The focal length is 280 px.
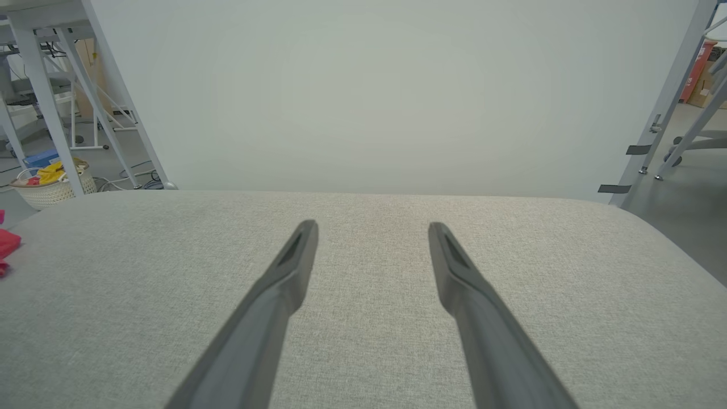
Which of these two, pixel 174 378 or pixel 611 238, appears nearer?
pixel 174 378

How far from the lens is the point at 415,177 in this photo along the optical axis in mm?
682

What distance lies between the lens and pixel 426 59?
54.0cm

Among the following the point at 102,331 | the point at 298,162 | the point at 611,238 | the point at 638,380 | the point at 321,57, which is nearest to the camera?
the point at 638,380

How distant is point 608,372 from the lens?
214 millimetres

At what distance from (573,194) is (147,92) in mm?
1063

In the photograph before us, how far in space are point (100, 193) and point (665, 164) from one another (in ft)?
7.544

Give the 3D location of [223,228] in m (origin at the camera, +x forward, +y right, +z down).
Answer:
(0.393, -0.197, 0.036)

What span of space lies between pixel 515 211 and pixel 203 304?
0.426 meters

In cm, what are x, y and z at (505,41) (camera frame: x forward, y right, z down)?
(50.3, 26.2, -29.7)

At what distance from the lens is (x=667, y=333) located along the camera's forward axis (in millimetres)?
240

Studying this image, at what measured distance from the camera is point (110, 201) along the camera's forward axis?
19.75 inches

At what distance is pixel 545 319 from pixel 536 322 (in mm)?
11

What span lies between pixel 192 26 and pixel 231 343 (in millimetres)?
735

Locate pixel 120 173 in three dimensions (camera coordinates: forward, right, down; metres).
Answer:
(1.567, -1.397, -0.171)

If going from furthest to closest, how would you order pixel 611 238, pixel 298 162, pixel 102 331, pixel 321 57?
pixel 298 162
pixel 321 57
pixel 611 238
pixel 102 331

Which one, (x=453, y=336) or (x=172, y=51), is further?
(x=172, y=51)

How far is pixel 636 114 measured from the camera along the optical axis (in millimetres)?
528

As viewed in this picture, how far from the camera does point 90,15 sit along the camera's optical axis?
0.595m

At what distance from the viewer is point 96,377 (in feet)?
0.737

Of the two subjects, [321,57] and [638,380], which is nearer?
[638,380]

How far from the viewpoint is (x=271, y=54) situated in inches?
22.88

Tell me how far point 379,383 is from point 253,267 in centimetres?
18.7
